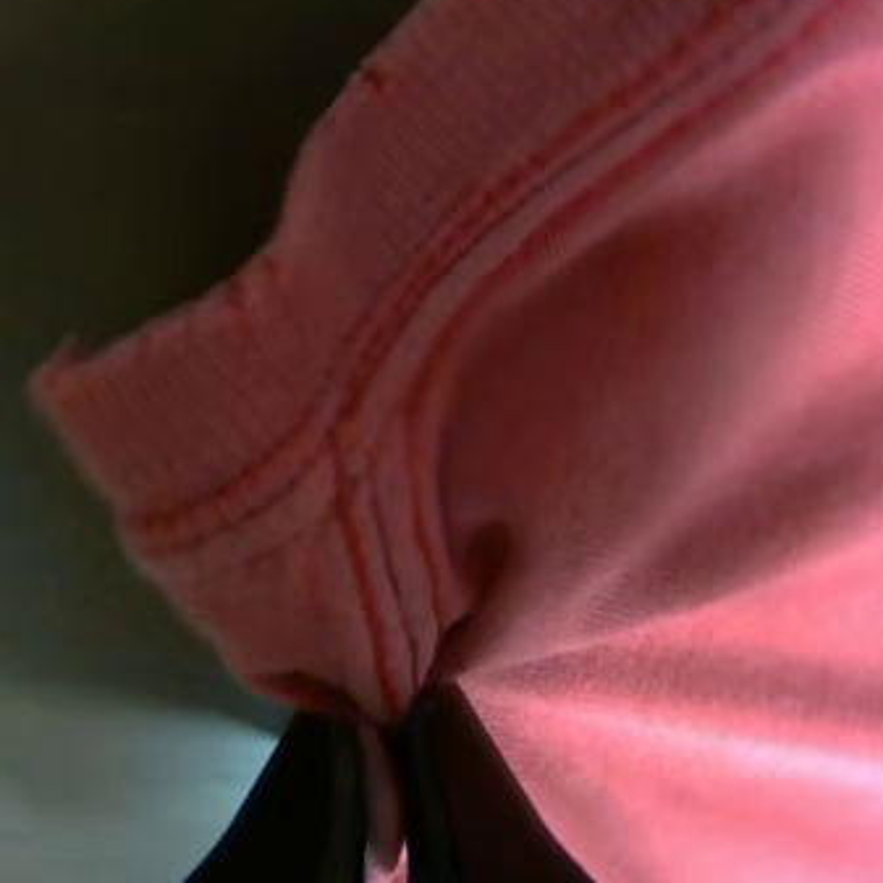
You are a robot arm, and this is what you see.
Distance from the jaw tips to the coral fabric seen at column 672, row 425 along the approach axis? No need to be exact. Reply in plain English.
About 9 mm, forward only.
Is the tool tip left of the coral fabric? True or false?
true
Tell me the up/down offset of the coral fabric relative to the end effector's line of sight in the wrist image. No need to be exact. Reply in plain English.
It's 32 mm up.
